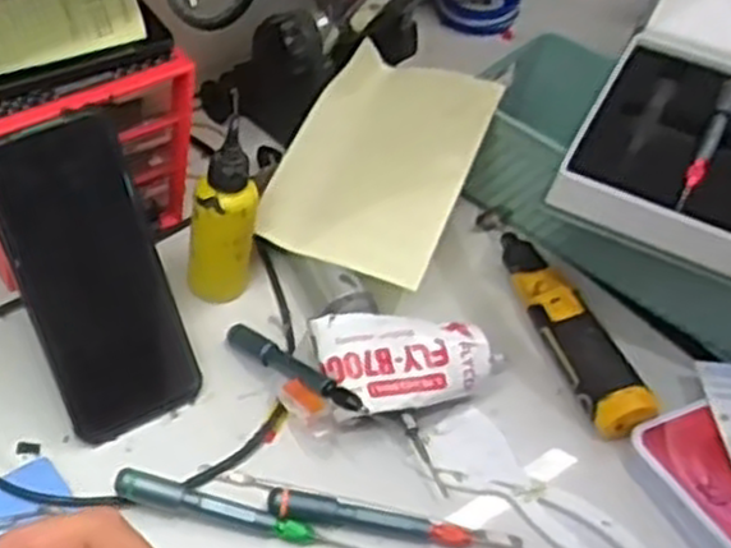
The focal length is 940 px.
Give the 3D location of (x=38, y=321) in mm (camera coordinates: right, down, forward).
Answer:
(-166, 23, 458)

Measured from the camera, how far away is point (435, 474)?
1.649ft

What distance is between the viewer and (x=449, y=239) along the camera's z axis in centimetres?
63.4

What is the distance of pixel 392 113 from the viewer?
0.62m

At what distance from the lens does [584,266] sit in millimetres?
630

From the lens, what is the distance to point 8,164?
0.44m

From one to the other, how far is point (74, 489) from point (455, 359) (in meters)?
0.21

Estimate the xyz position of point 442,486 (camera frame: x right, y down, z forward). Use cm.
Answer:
(3.7, 11.0, 49.7)

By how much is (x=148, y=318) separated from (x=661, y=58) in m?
0.36

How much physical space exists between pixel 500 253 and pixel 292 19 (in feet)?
0.63

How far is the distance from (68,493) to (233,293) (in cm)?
16.3

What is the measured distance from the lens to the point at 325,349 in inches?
20.14

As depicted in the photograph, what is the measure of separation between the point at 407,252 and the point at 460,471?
12.6 centimetres

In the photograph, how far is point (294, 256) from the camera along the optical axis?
55.8 cm

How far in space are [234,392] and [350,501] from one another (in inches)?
3.44

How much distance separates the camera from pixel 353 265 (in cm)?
54.9

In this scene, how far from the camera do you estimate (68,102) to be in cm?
47.6

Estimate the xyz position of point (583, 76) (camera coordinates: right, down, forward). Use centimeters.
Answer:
(13.0, -12.3, 67.0)
